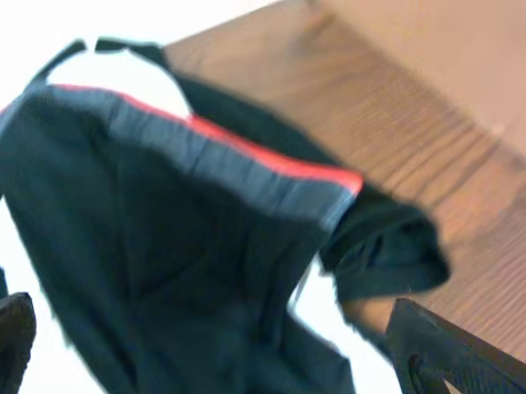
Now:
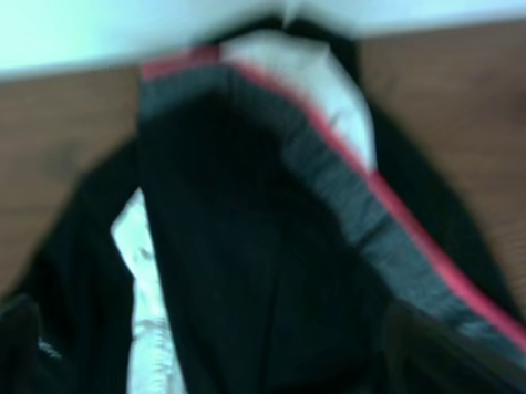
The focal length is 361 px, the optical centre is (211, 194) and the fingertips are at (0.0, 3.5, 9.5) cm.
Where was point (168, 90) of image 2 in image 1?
[7, 116]
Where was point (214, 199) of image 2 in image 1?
[60, 176]
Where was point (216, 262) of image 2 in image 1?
[71, 219]
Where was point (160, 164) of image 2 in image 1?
[12, 169]
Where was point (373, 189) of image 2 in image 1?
[191, 126]
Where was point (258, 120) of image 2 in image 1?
[76, 107]
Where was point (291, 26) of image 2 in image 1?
[96, 46]
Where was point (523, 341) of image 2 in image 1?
[333, 177]
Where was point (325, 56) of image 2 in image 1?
[131, 58]
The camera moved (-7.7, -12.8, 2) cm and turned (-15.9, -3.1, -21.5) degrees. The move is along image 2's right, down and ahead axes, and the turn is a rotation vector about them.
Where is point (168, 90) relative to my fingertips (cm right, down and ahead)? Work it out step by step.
Same point in image 1: (7, 116)
Lens distortion: small
With the camera's turn undone = (7, 116) rotated by (15.9, 3.1, 21.5) degrees = (73, -70)
Parallax in y = -70 − 90 = -160 px
Pixels from centre = -70 − 194 = -264 px
Depth = (focal length × move down − pixels from centre × move ahead) ÷ parallax = (361 × (-12.8) − (-264) × 2) ÷ (-160) = (-4620.8 − (-528)) ÷ (-160) = -4092.8 ÷ (-160) = 25.6 cm
Right of the camera = (x − centre x) × depth ÷ focal length = (168 − 211) × 25.6 ÷ 361 = -3.0 cm
Down from the camera = (y − centre y) × depth ÷ focal length = (90 − 194) × 25.6 ÷ 361 = -7.4 cm
From the fingertips = (right, down, depth) − fingertips = (-3.0, -7.4, 25.6) − (0.0, 3.5, 9.5) = (-3.0, -10.9, 16.1) cm
If I closed now, would that point be between the fingertips? no
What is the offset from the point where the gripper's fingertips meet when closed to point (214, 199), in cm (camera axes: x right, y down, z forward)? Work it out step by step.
Same point in image 1: (60, 176)
Lens distortion: small
With the camera's turn undone = (60, 176) rotated by (15.9, 3.1, 21.5) degrees = (109, 20)
Parallax in y = 20 − 199 = -179 px
Pixels from centre = 20 − 194 = -174 px
Depth = (focal length × move down − pixels from centre × move ahead) ÷ parallax = (361 × (-12.8) − (-174) × 2) ÷ (-179) = (-4620.8 − (-348)) ÷ (-179) = -4272.8 ÷ (-179) = 23.9 cm
Right of the camera = (x − centre x) × depth ÷ focal length = (214 − 211) × 23.9 ÷ 361 = 0.2 cm
Down from the camera = (y − centre y) × depth ÷ focal length = (199 − 194) × 23.9 ÷ 361 = 0.3 cm
From the fingertips = (right, down, depth) − fingertips = (0.2, 0.3, 23.9) − (0.0, 3.5, 9.5) = (0.2, -3.2, 14.4) cm
If I closed now, would that point be between the fingertips? no
